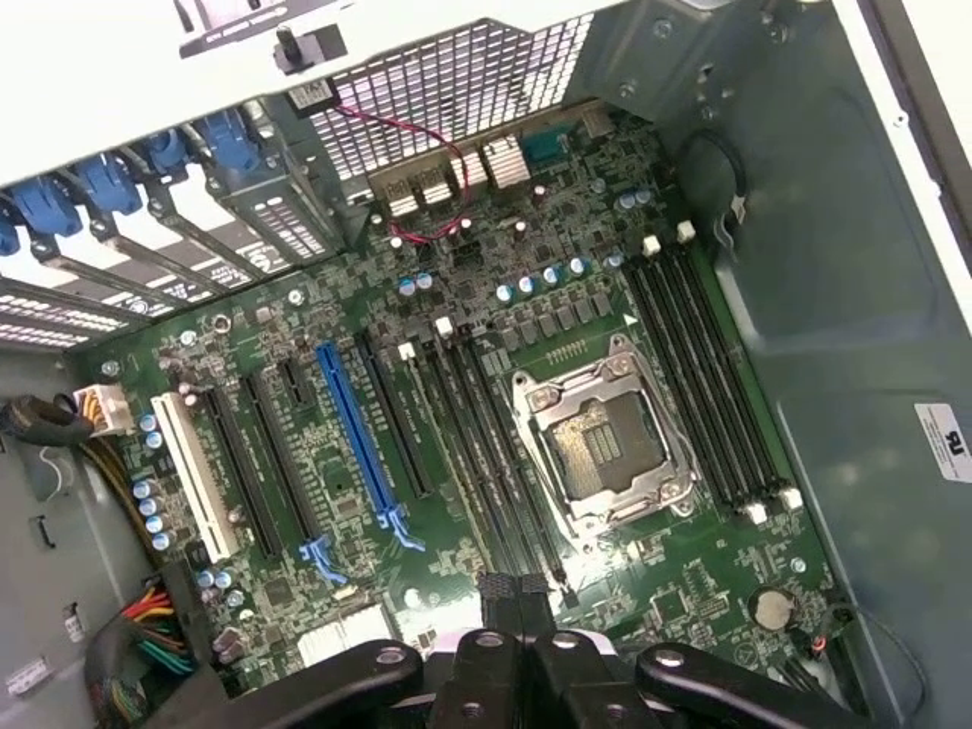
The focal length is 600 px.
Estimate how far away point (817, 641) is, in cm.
30.5
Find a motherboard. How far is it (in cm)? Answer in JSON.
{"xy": [457, 456], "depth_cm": 31.2}
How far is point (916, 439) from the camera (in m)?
0.227
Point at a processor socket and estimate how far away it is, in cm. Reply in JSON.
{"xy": [600, 447], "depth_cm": 31.5}
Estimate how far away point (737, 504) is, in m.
0.307
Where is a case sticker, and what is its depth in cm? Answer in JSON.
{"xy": [951, 441], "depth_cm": 21.1}
